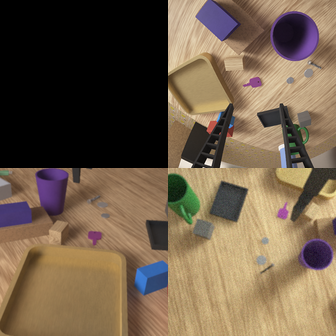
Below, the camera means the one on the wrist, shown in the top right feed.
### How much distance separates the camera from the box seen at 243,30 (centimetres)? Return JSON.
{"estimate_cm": 17}

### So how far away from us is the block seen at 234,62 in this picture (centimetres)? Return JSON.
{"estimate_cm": 20}

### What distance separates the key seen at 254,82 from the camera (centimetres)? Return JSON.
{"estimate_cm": 25}

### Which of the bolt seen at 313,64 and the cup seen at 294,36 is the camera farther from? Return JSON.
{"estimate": "bolt"}

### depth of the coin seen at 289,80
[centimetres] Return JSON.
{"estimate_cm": 24}

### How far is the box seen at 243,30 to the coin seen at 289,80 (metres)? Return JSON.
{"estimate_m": 0.16}

